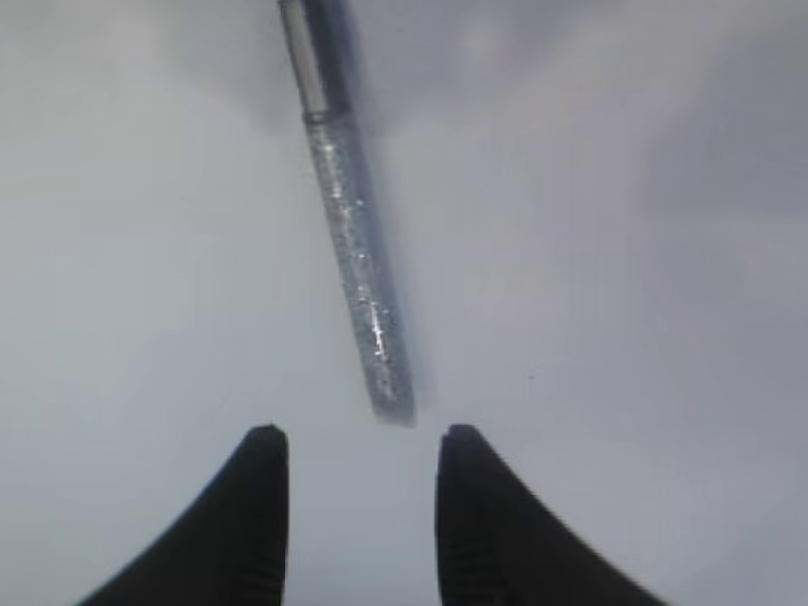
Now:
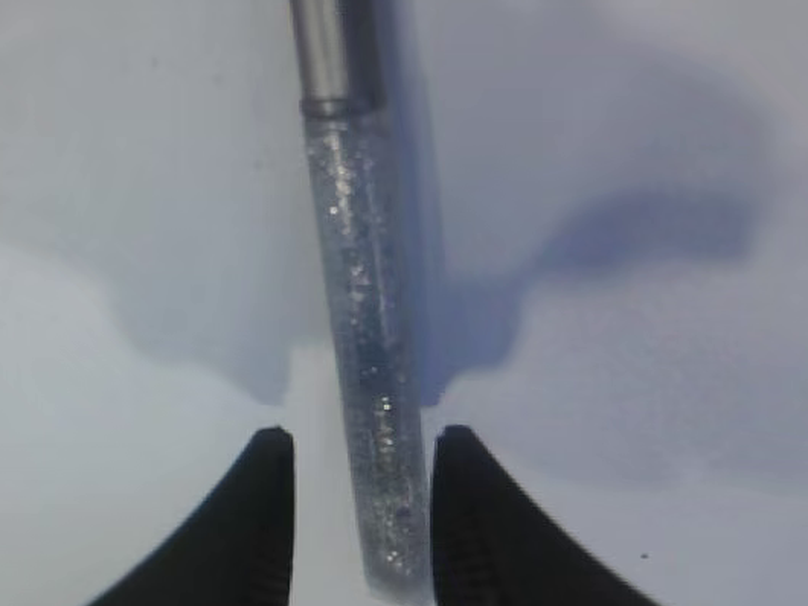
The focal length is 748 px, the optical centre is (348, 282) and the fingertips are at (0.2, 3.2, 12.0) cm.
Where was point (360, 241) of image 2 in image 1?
[344, 192]
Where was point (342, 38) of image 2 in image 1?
[319, 74]
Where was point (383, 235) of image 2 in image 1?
[356, 186]
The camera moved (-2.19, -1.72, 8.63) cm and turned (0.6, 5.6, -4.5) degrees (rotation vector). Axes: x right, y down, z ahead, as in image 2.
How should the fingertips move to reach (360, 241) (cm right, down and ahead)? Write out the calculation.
In image 1: (344, 192)
Lens distortion: small
Without the rotation = (344, 192) rotated by (-0.6, -5.6, 4.5) degrees = (278, 197)
Shift in x = 278 - 360 = -82 px
Pixels from centre = 278 - 348 = -70 px
Depth = (focal length * move right - pixels from centre * move ahead) / shift = (748 * (-2.19) - (-70) * 8.63) / (-82) = (-1638.12 - (-604.1)) / (-82) = -1034.02 / (-82) = 12.6 cm
Right of the camera = (x - centre x) * depth / focal length = (360 - 348) * 12.6 / 748 = 0.2 cm
Down from the camera = (y - centre y) * depth / focal length = (241 - 282) * 12.6 / 748 = -0.7 cm
From the fingertips = (right, down, depth) - fingertips = (0.2, -0.7, 12.6) - (0.2, 3.2, 12.0) = (0.0, -3.9, 0.6) cm
Would the fingertips close on that exact spot? no
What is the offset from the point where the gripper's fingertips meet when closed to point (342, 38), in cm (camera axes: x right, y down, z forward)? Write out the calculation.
In image 1: (319, 74)
Lens distortion: small
Without the rotation = (319, 74) rotated by (-0.6, -5.6, 4.5) degrees = (262, 76)
Shift in x = 262 - 342 = -80 px
Pixels from centre = 262 - 348 = -86 px
Depth = (focal length * move right - pixels from centre * move ahead) / shift = (748 * (-2.19) - (-86) * 8.63) / (-80) = (-1638.12 - (-742.18)) / (-80) = -895.94 / (-80) = 11.2 cm
Right of the camera = (x - centre x) * depth / focal length = (342 - 348) * 11.2 / 748 = -0.1 cm
Down from the camera = (y - centre y) * depth / focal length = (38 - 282) * 11.2 / 748 = -3.7 cm
From the fingertips = (right, down, depth) - fingertips = (-0.1, -3.7, 11.2) - (0.2, 3.2, 12.0) = (-0.3, -6.9, -0.8) cm
Would the fingertips close on that exact spot? no
